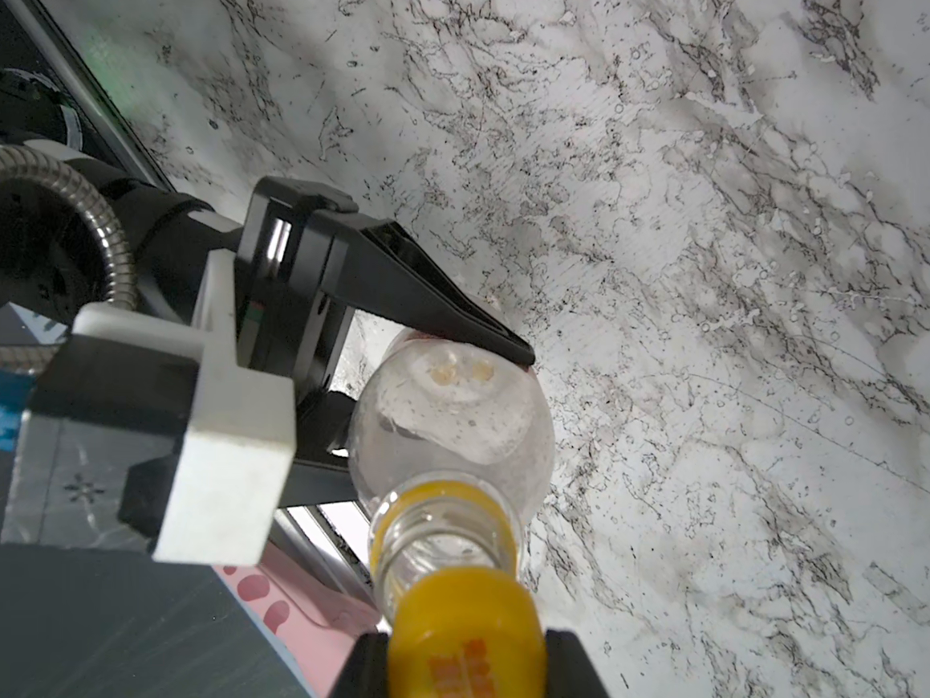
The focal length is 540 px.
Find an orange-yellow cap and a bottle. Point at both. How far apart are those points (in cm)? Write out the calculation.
Orange-yellow cap: pixel (469, 646), depth ≈ 8.3 cm
Bottle: pixel (469, 692), depth ≈ 8.5 cm
Difference across the image ≈ 0.7 cm
Depth difference = 8.5 - 8.3 = 0.2 cm
Straight-line distance = √(difference across the image² + depth difference²) = √(0.7² + 0.2²) = 0.7 cm
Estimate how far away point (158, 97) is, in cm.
33.4
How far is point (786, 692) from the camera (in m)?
0.372
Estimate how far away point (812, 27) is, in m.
0.319
